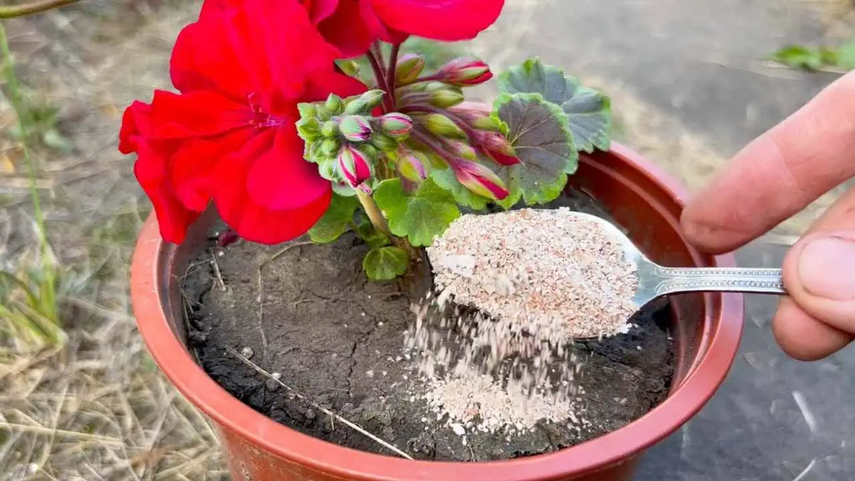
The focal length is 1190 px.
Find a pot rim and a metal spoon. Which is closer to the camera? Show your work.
Pot rim: at (400, 467), depth ≈ 28.4 cm
Metal spoon: at (687, 274), depth ≈ 32.7 cm
Depths: 28.4 < 32.7
Closer to the camera: pot rim
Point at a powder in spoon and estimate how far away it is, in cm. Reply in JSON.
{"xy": [538, 273], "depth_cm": 32.5}
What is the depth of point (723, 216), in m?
0.335
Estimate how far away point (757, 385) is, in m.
0.436
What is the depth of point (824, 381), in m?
0.437
